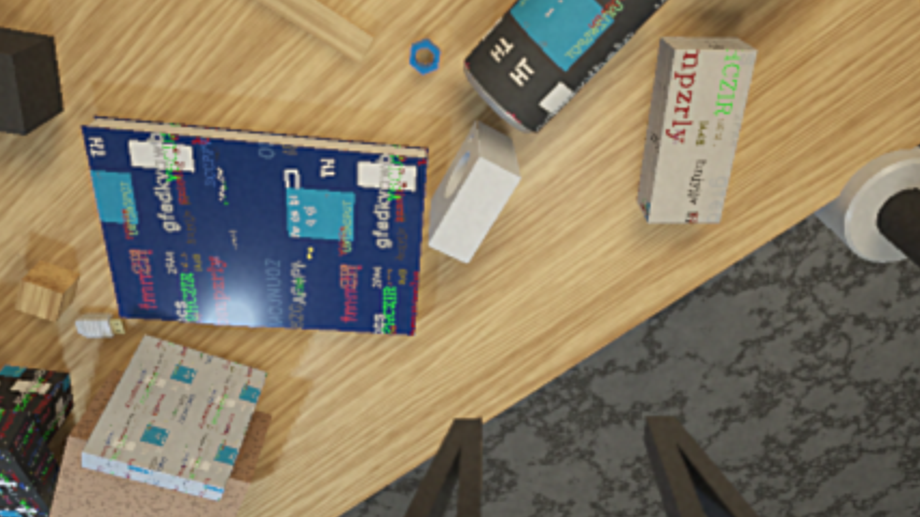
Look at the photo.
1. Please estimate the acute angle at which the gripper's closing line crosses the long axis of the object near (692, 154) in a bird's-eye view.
About 88 deg.
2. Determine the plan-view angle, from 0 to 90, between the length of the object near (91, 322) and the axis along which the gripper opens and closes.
About 3 deg.
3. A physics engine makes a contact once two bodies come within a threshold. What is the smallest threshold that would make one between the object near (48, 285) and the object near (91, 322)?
About 1.3 centimetres.
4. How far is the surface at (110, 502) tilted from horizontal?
About 0 deg.
